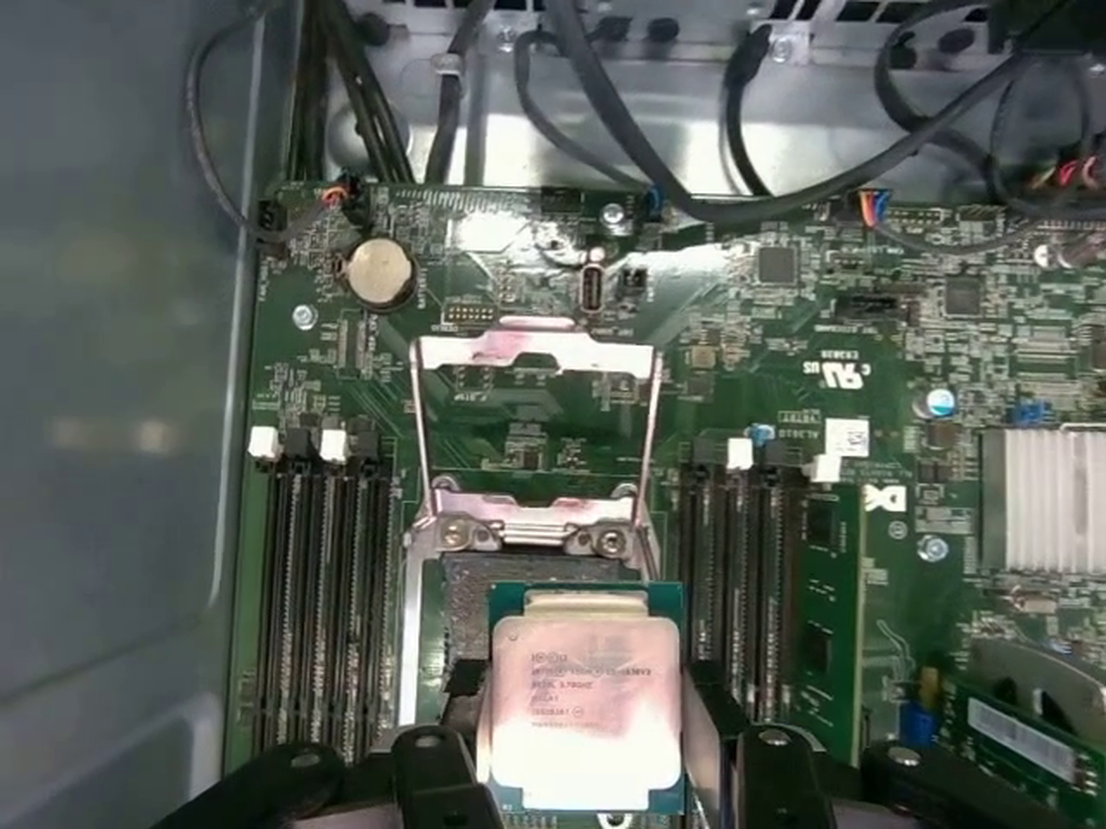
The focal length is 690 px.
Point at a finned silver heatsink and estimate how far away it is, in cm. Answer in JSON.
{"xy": [1042, 474], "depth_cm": 19.9}
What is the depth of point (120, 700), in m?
0.16
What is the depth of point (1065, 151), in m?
0.21
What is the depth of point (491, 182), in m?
0.23
